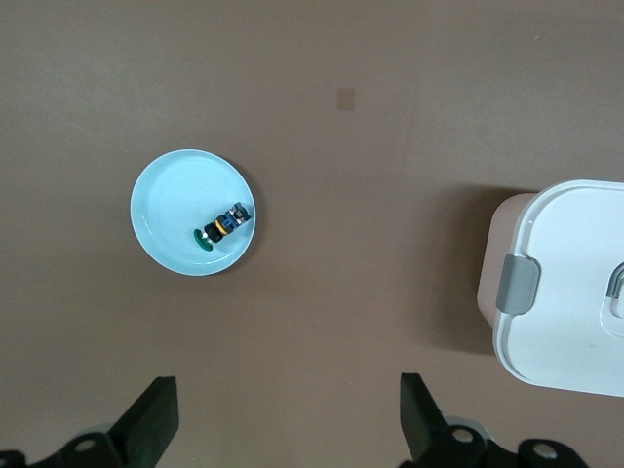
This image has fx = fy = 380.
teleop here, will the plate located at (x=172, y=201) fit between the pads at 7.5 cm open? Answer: Nope.
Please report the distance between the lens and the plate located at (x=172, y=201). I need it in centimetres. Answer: About 56.1 cm.
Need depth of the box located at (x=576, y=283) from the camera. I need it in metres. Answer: About 0.400 m.
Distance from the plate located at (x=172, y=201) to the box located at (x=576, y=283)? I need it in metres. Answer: About 0.528 m.
